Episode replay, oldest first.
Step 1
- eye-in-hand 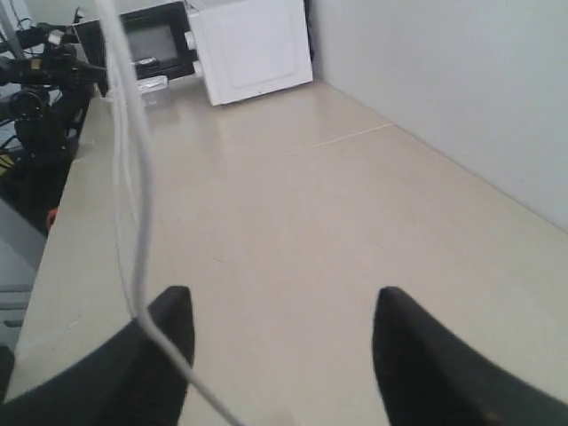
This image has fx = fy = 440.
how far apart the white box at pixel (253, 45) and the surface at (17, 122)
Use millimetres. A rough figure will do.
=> Around 611 millimeters.
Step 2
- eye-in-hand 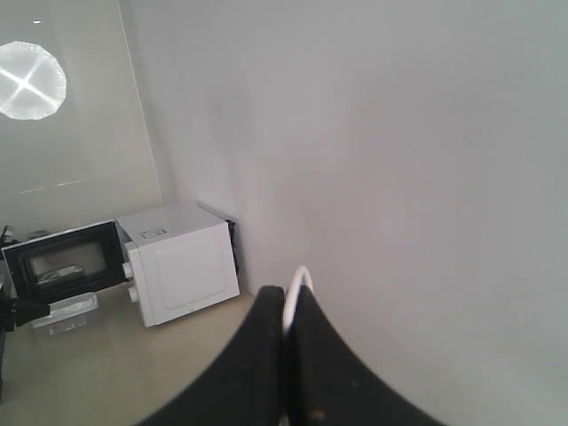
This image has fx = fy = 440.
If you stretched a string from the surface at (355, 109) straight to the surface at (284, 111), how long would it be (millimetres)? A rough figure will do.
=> My estimate is 252 millimeters.
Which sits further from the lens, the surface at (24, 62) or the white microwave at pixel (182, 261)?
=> My answer is the surface at (24, 62).
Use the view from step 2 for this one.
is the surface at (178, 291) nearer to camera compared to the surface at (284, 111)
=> no
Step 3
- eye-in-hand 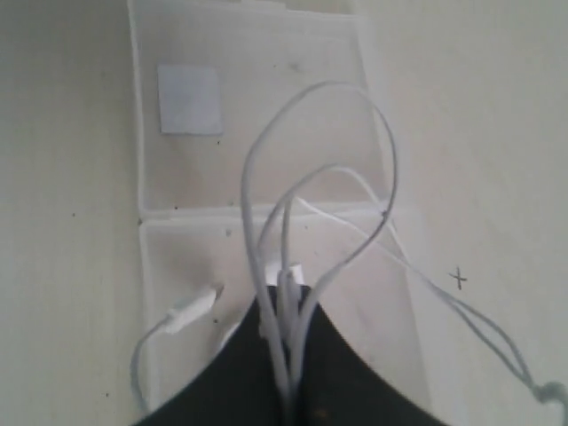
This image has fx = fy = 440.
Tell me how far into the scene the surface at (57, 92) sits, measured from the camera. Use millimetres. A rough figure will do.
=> I'd say 164 millimeters.
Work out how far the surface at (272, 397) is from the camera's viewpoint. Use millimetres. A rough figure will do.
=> Maybe 68 millimeters.
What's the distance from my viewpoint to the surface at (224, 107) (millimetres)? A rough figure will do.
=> The surface at (224, 107) sits about 183 millimeters away.
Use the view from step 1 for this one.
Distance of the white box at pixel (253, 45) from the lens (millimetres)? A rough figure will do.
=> Looks like 1193 millimeters.
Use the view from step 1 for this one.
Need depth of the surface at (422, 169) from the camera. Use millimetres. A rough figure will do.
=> It's 757 millimeters away.
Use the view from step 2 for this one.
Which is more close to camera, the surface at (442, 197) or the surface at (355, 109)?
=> The nearer one is the surface at (442, 197).
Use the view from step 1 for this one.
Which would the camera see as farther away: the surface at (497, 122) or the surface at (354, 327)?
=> The surface at (497, 122) is further away.
